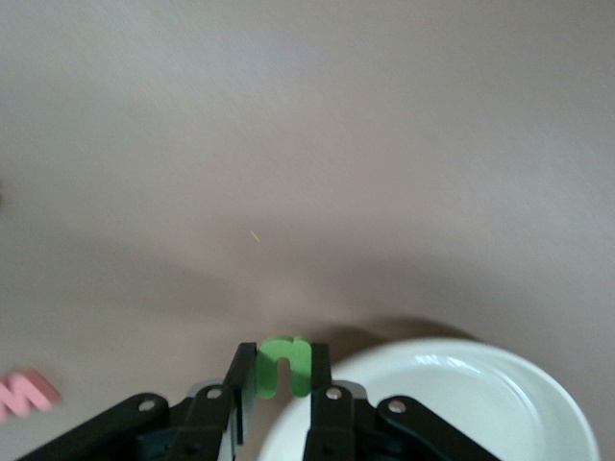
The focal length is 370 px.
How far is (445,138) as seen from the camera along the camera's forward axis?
19.8 centimetres

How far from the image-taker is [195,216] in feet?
0.666

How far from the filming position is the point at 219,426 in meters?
0.098

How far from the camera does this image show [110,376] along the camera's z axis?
0.221 meters

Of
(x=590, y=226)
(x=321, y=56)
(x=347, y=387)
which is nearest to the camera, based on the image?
(x=347, y=387)

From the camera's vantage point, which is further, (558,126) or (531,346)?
(531,346)

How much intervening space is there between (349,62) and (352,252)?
0.328 ft

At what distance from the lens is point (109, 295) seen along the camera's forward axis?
0.211m

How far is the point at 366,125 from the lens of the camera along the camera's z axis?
19.6 centimetres

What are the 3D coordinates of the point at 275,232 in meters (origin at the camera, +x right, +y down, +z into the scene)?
(-0.019, 0.000, 0.206)

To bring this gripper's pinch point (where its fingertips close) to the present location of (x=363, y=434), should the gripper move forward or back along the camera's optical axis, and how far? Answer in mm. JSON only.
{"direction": "back", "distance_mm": 57}

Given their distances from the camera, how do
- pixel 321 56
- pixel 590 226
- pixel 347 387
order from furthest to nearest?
pixel 590 226, pixel 321 56, pixel 347 387

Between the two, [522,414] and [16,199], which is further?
[522,414]

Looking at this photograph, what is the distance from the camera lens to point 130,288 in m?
0.210

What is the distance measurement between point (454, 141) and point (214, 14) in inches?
5.47

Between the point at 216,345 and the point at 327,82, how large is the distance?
16.0cm

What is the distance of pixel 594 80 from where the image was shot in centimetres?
19.4

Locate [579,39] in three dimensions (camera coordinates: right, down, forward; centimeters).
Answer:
(13.9, -9.9, 19.1)

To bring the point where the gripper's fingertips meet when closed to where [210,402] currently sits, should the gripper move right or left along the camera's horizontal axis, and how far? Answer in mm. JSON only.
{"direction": "left", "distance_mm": 19}

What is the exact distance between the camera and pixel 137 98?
190mm

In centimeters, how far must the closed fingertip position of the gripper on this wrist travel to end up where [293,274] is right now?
5.9

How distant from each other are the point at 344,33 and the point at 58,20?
0.142 metres

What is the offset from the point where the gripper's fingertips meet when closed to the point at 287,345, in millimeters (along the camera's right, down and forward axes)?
(2, -14, -12)

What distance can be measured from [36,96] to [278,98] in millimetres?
124

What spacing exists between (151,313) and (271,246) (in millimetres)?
80

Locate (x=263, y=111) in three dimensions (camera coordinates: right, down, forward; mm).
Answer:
(-24, -63, 193)

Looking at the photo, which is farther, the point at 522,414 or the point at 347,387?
the point at 522,414
